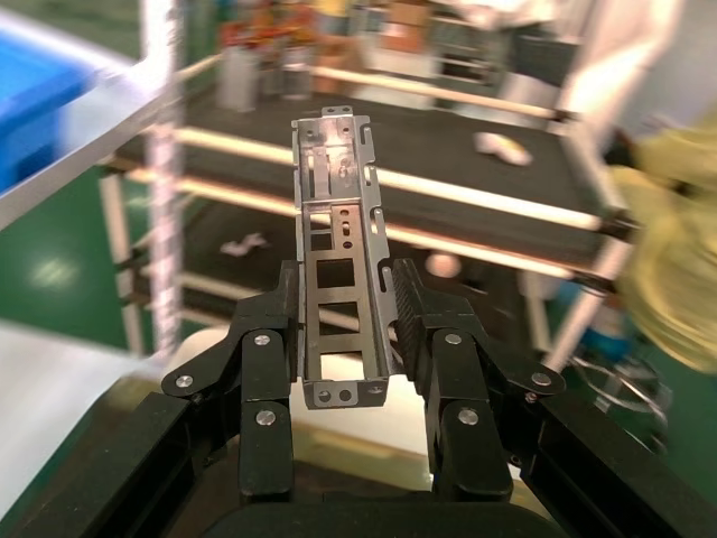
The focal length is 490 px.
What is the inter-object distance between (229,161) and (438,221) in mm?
454

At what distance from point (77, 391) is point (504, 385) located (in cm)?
56.9

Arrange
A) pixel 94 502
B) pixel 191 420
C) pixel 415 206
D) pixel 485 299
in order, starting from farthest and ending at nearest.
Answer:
pixel 485 299
pixel 415 206
pixel 191 420
pixel 94 502

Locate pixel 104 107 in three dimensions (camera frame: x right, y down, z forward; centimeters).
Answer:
(-18.8, -12.0, 34.7)

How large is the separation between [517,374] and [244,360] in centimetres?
6.1

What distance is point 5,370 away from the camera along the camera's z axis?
0.53 metres

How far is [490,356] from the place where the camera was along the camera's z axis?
0.382 feet

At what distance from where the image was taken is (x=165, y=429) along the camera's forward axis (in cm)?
8.9

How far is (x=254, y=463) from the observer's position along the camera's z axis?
8.3cm

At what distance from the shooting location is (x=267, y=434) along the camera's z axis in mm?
89

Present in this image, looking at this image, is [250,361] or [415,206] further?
[415,206]

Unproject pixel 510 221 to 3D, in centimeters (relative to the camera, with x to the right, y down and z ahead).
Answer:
(28.5, -9.0, 95.1)

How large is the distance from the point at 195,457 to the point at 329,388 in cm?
5.0

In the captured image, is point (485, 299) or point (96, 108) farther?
point (485, 299)

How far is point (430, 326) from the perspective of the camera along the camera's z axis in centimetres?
12.4

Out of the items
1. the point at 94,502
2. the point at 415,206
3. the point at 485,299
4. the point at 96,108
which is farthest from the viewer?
the point at 485,299

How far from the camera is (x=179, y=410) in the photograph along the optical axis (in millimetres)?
94

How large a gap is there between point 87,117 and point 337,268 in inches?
10.48

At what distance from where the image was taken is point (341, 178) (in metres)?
0.19

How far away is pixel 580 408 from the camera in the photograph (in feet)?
0.33

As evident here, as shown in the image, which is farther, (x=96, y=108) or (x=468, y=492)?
(x=96, y=108)

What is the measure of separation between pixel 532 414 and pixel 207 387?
0.07 meters

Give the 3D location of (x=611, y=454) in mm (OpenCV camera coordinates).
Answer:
(44, 33, 89)
